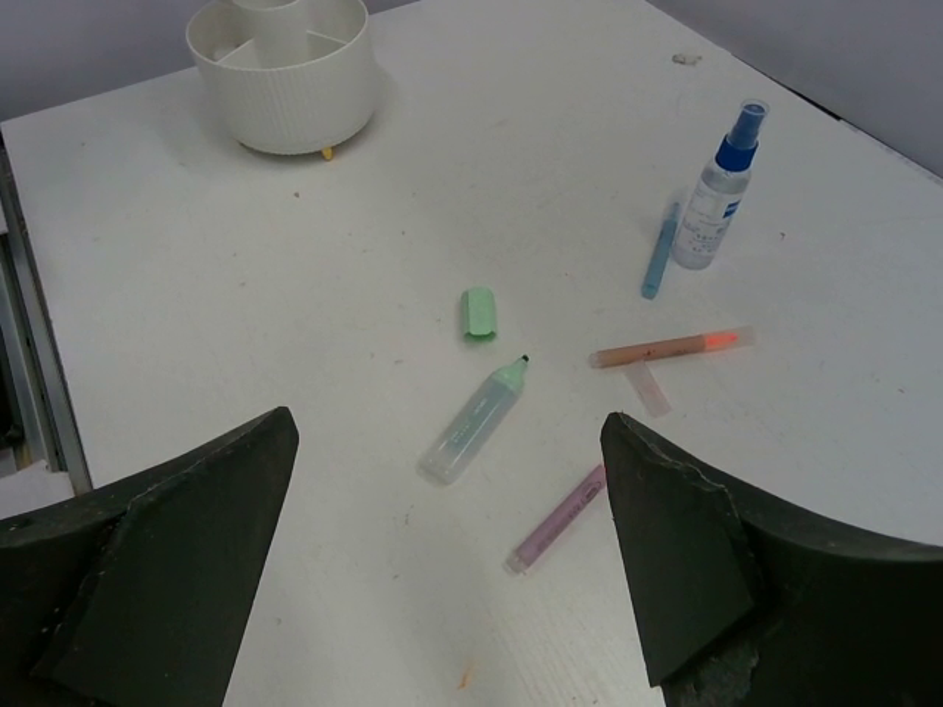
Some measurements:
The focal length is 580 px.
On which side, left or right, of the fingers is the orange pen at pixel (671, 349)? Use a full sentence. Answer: The lateral correction needed for the orange pen at pixel (671, 349) is to the right.
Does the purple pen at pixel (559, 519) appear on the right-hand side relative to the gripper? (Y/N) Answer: Y
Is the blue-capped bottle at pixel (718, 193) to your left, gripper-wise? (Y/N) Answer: N
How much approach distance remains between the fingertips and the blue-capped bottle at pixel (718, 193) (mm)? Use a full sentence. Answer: In the gripper's forward direction, the gap from the tips to the blue-capped bottle at pixel (718, 193) measures 255 mm.
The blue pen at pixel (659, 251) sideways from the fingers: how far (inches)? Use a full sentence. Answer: The lateral offset of the blue pen at pixel (659, 251) from the gripper fingertips is 6.0 in right.
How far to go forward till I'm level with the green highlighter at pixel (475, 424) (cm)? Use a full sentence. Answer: Only counting the approach direction, the green highlighter at pixel (475, 424) is forward of the fingertip plane by 11.7 cm.
